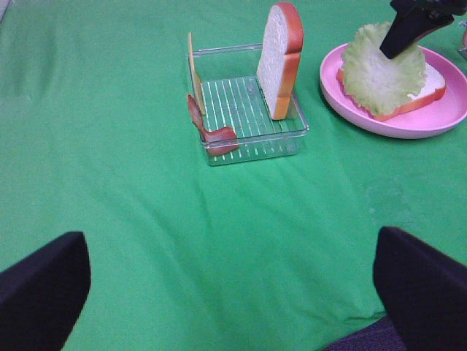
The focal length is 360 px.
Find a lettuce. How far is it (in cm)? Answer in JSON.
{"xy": [380, 83], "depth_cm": 49.3}
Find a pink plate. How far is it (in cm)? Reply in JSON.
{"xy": [435, 118], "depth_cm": 50.8}
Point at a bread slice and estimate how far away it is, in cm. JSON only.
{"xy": [282, 39], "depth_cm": 44.4}
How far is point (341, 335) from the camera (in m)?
0.34
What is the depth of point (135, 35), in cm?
66.2
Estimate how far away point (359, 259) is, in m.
0.38
